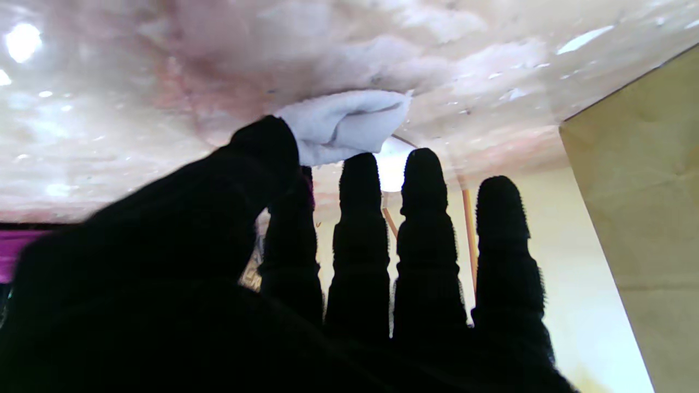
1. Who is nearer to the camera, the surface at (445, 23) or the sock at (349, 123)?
the surface at (445, 23)
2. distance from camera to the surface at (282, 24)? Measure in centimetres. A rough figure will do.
8 centimetres
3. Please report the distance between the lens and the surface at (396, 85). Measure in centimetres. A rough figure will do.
11 centimetres
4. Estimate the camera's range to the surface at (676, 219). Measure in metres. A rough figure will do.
0.14 metres
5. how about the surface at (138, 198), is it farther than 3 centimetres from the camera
yes
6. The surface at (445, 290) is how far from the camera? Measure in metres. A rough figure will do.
0.11 metres
